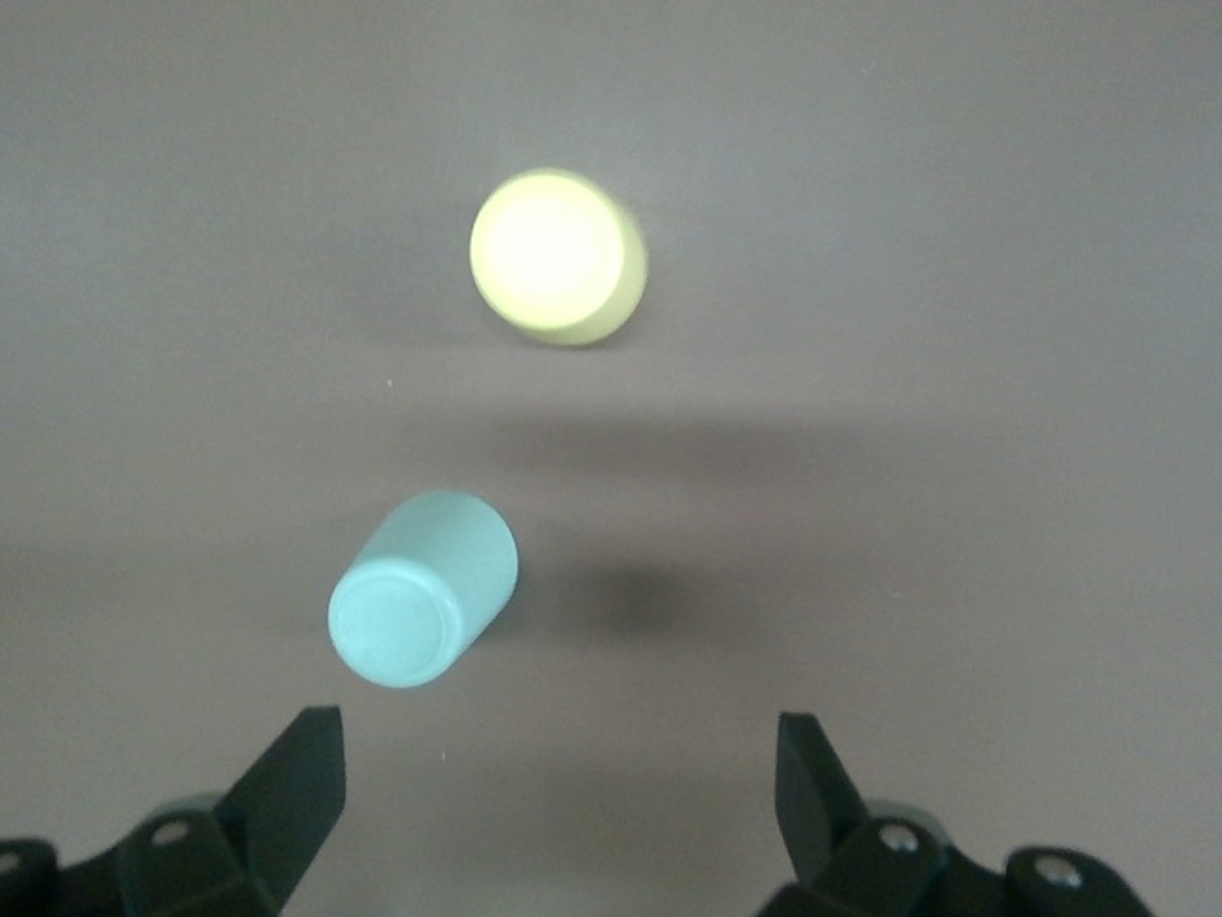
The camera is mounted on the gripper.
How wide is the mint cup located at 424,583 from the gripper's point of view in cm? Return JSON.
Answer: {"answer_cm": 6.5}
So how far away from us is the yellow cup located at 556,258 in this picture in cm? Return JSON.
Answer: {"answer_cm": 26.9}
